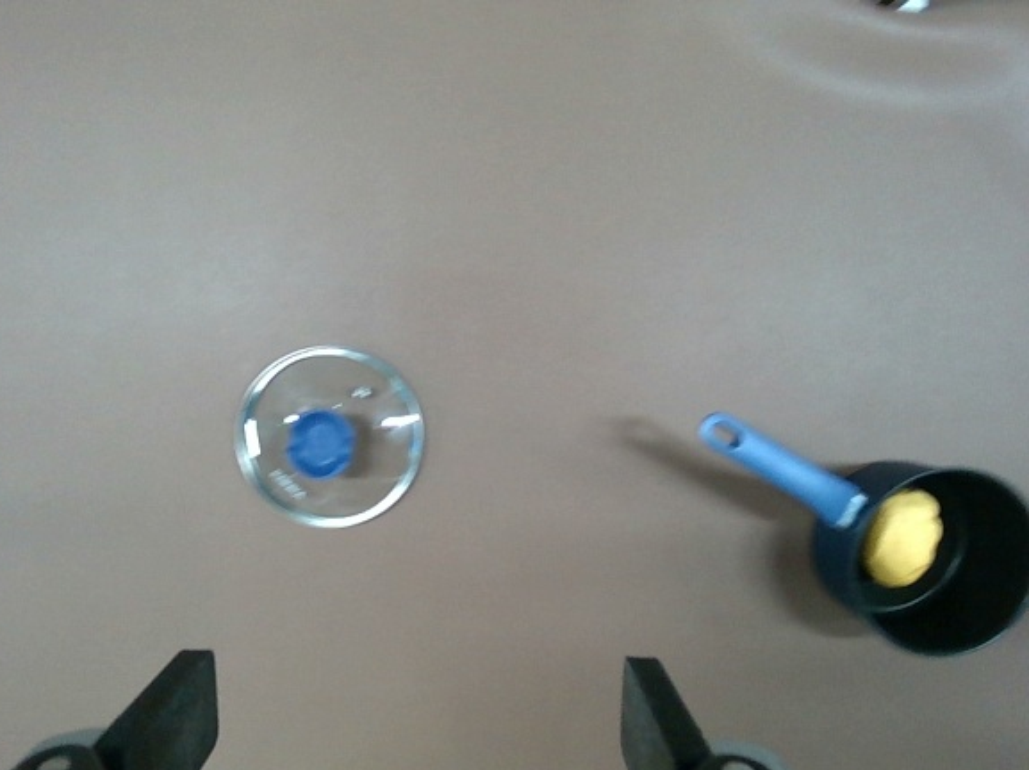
Find the true width of the lid. [m] Just the number.
0.173

Depth of the lid from the viewer? [m] Just the number.
0.608

